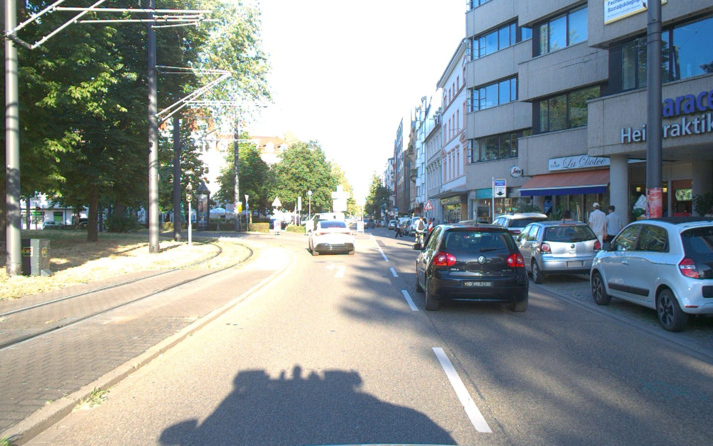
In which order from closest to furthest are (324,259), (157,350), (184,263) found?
1. (157,350)
2. (184,263)
3. (324,259)

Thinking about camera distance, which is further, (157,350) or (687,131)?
(687,131)

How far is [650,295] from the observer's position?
9503 millimetres

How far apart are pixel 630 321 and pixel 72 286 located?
38.0 ft

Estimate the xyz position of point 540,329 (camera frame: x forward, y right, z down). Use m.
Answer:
(8.76, 2.65, 1.45)

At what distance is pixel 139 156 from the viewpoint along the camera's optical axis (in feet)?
89.7

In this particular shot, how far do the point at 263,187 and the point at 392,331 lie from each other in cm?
6051

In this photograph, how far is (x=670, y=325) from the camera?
8900mm

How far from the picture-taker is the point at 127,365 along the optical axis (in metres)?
6.33

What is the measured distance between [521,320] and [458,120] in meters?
47.5

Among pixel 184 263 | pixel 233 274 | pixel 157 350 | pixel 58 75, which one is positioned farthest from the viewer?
pixel 184 263

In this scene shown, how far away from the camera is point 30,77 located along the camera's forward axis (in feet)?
53.6

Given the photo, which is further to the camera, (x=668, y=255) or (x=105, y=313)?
(x=105, y=313)

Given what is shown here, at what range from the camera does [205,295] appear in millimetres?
12128

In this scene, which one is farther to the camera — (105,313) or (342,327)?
(105,313)

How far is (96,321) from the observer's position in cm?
902

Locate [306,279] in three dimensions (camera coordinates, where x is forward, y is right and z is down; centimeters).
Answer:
(1573, -130, 139)

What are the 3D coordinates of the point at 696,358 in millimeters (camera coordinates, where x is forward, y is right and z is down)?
(7052, 3961, 1499)

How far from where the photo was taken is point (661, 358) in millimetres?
7042

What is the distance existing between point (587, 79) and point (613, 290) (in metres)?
20.6

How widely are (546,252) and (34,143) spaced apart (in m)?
15.7

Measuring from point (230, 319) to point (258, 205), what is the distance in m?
67.6

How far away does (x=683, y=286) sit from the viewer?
8.57 m
